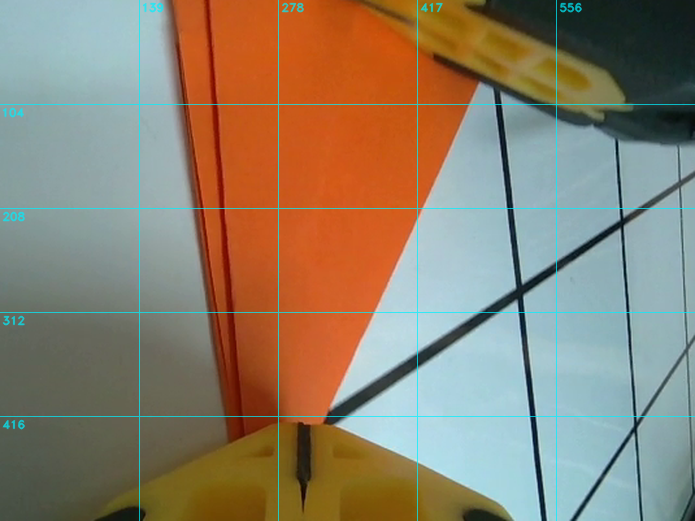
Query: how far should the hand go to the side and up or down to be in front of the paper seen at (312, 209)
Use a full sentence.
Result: To face the paper seen at (312, 209) head-on, the hand should translate 2 millimetres right and 36 millimetres up.
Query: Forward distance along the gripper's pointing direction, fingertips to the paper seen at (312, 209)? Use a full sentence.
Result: The gripper's remaining advance to be level with the paper seen at (312, 209) is 29 millimetres.
